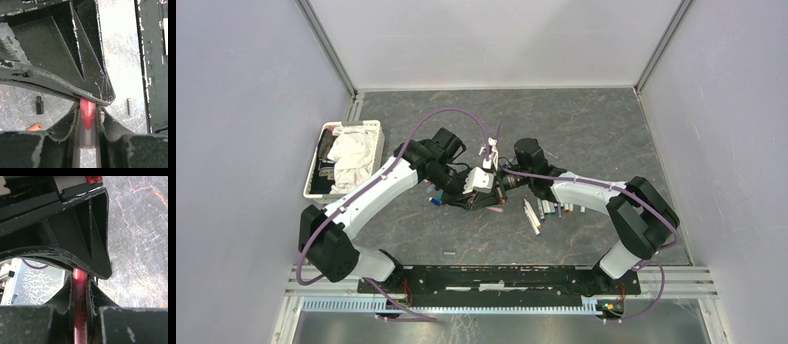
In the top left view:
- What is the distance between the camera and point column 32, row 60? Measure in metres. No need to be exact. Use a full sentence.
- From the lens, point column 32, row 60 is about 0.08 m away.
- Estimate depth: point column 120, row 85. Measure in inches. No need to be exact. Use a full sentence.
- From the viewpoint of this photo, point column 120, row 85 is 12 in away.
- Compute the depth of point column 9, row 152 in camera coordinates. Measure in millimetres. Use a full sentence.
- Along the camera's viewing axis, point column 9, row 152 is 32 mm out.
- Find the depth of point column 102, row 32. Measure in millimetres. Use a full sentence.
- Point column 102, row 32 lies at roughly 281 mm from the camera.
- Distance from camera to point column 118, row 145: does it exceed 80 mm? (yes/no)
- no
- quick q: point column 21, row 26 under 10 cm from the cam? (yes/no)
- yes
